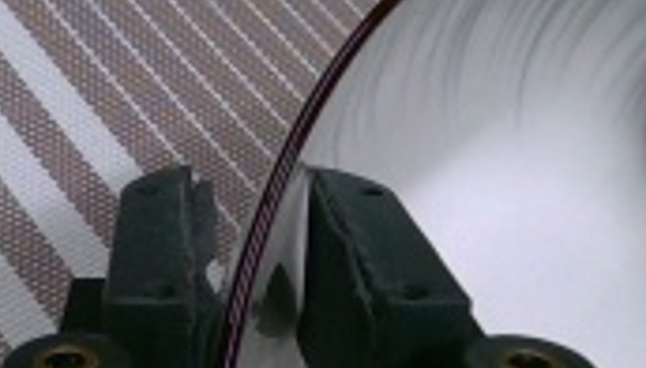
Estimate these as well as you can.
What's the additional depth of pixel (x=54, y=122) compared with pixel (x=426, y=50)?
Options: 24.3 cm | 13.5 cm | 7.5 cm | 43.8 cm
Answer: 7.5 cm
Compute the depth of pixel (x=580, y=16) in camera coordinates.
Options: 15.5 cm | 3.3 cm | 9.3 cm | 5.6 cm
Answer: 15.5 cm
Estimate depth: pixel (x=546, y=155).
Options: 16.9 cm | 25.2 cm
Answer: 16.9 cm
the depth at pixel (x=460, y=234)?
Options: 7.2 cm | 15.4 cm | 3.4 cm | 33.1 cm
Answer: 15.4 cm
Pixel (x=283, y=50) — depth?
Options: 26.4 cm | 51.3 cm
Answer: 26.4 cm
